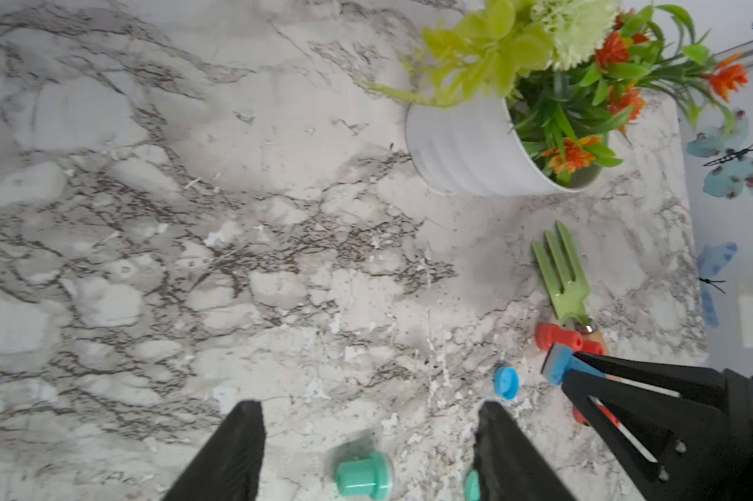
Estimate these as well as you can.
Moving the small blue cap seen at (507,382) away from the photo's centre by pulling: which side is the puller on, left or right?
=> right
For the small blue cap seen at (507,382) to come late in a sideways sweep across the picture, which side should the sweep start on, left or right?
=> left
